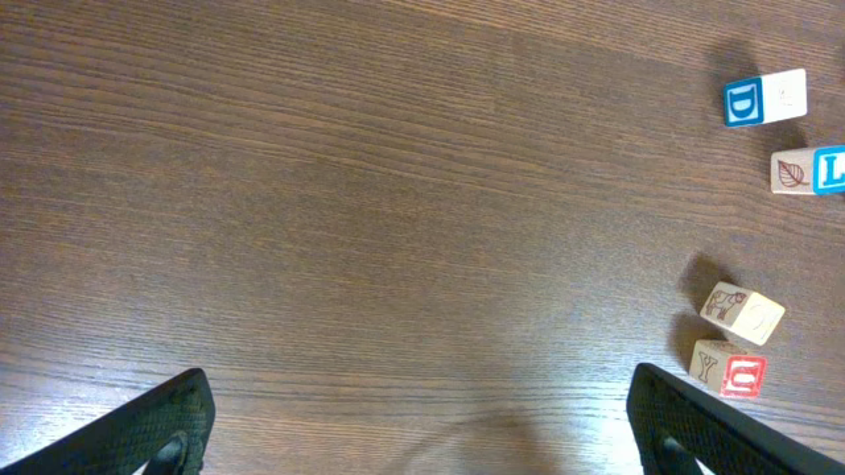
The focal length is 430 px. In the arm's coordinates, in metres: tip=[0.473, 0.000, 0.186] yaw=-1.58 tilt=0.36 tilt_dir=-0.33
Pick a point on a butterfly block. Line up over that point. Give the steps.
Butterfly block: at (737, 310)
Going straight down, the gripper lands at: (388, 255)
Error right in the picture ≈ 0.240 m
Error up in the picture ≈ -0.037 m
Picture right, in the arm's axes = (cos(yaw), sin(yaw)) = (cos(-1.58), sin(-1.58)) = (-0.009, -1.000)
Picture up, in the arm's axes = (-sin(yaw), cos(yaw)) = (1.000, -0.009)
Move = error right · picture right + error up · picture up = 0.240 · (-0.009, -1.000) + (-0.037) · (1.000, -0.009) = (-0.039, -0.240) m
Goal = tip + move = (0.473, 0.000) + (-0.039, -0.240) = (0.434, -0.240) m
Length of the move = √((-0.039)² + (-0.240)²) = 0.243 m
Lined up to begin with (within 0.02 m)? 0.243 ≥ 0.02, so no
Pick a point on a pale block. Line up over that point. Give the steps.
Pale block: at (808, 169)
Going straight down, the gripper lands at: (388, 255)
Error right in the picture ≈ 0.279 m
Error up in the picture ≈ 0.061 m
Picture right, in the arm's axes = (cos(yaw), sin(yaw)) = (cos(-1.58), sin(-1.58)) = (-0.009, -1.000)
Picture up, in the arm's axes = (-sin(yaw), cos(yaw)) = (1.000, -0.009)
Move = error right · picture right + error up · picture up = 0.279 · (-0.009, -1.000) + 0.061 · (1.000, -0.009) = (0.058, -0.280) m
Goal = tip + move = (0.473, 0.000) + (0.058, -0.280) = (0.531, -0.280) m
Length of the move = √(0.058² + (-0.280)²) = 0.286 m
Lined up to begin with (within 0.02 m)? 0.286 ≥ 0.02, so no
